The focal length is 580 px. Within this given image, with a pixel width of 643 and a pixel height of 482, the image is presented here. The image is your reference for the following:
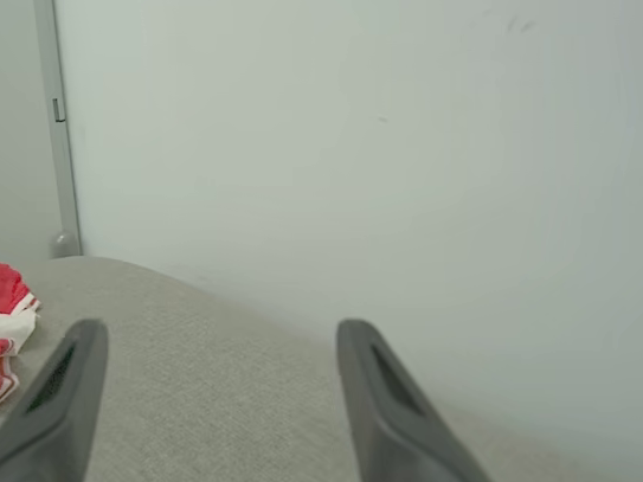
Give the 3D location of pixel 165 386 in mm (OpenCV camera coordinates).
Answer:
(-111, 103, 394)

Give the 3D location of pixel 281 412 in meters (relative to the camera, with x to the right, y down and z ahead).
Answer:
(-0.027, 0.118, 0.389)

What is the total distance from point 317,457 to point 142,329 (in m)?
0.203

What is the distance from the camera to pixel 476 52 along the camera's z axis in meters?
0.541

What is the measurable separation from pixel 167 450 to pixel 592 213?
1.284ft

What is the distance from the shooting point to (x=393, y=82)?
1.932ft

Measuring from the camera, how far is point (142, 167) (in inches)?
32.66

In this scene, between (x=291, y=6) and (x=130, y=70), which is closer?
(x=291, y=6)

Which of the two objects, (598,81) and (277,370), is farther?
(598,81)

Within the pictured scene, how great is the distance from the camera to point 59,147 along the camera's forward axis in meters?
0.902

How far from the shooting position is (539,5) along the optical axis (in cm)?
50.8

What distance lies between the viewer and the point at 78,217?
0.959 m

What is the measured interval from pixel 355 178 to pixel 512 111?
164 mm

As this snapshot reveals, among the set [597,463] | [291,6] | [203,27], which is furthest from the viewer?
[203,27]

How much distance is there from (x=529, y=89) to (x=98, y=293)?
0.419m

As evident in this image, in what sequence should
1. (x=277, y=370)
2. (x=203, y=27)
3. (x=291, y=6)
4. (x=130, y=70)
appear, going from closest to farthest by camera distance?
1. (x=277, y=370)
2. (x=291, y=6)
3. (x=203, y=27)
4. (x=130, y=70)

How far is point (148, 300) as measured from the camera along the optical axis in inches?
21.03

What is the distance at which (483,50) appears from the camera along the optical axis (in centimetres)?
53.8

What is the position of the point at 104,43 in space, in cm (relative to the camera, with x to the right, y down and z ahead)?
(-30.7, -28.4, 81.0)

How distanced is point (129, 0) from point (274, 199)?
0.339 metres

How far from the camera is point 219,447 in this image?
0.343 m

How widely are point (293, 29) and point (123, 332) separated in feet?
1.212

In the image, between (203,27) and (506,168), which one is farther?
(203,27)
